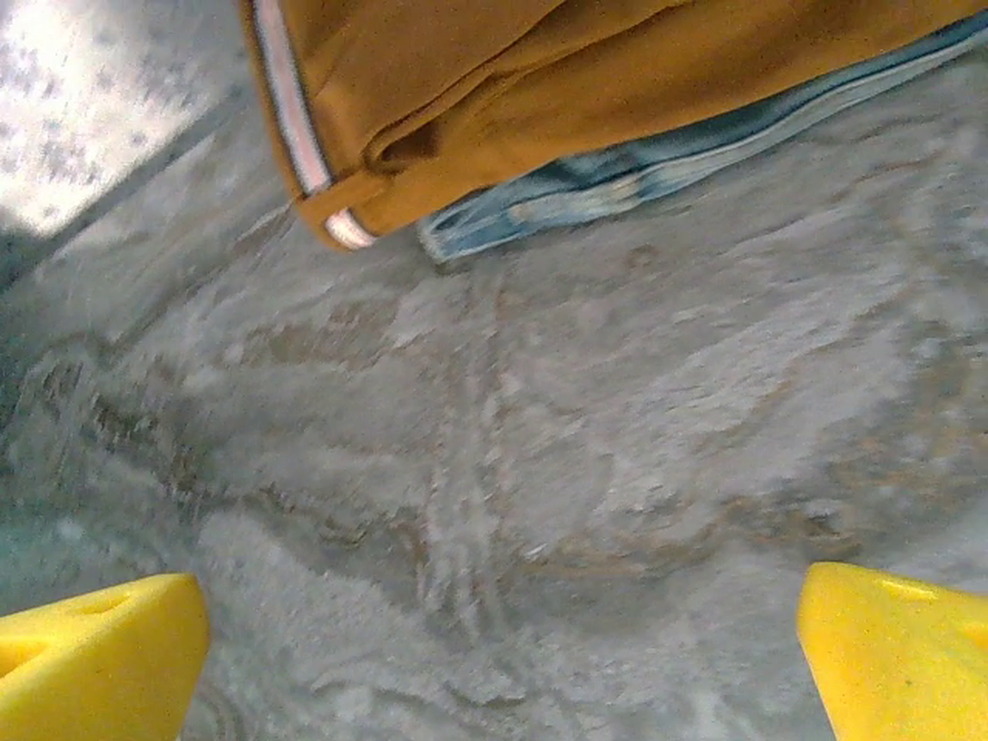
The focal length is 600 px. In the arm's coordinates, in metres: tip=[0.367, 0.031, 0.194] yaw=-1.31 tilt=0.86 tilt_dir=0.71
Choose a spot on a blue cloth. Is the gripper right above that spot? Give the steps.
Blue cloth: pixel (581, 189)
Spot straight below the gripper: (696, 574)
Offset right in the picture ≈ -0.027 m
Offset up in the picture ≈ 0.170 m
Picture right, in the arm's axes = (cos(yaw), sin(yaw)) = (cos(-1.31), sin(-1.31)) = (0.258, -0.966)
Picture up, in the arm's axes = (-sin(yaw), cos(yaw)) = (0.966, 0.258)
Move = offset right * picture right + offset up * picture up = -0.027 * (0.258, -0.966) + 0.170 * (0.966, 0.258) = (0.157, 0.070) m
New position = tip + move = (0.367, 0.031) + (0.157, 0.070) = (0.524, 0.101) m
Length of the move = sqrt(0.157^2 + 0.070^2) = 0.172 m
Lined up (within 0.02 m)? 0.172 >= 0.02, so no
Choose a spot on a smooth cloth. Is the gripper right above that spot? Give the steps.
Smooth cloth: pixel (406, 107)
Spot straight below the gripper: (696, 574)
Offset right in the picture ≈ -0.064 m
Offset up in the picture ≈ 0.165 m
Picture right, in the arm's axes = (cos(yaw), sin(yaw)) = (cos(-1.31), sin(-1.31)) = (0.258, -0.966)
Picture up, in the arm's axes = (-sin(yaw), cos(yaw)) = (0.966, 0.258)
Move = offset right * picture right + offset up * picture up = -0.064 * (0.258, -0.966) + 0.165 * (0.966, 0.258) = (0.143, 0.104) m
New position = tip + move = (0.367, 0.031) + (0.143, 0.104) = (0.510, 0.135) m
Length of the move = sqrt(0.143^2 + 0.104^2) = 0.177 m
Lined up (within 0.02 m)? 0.177 >= 0.02, so no
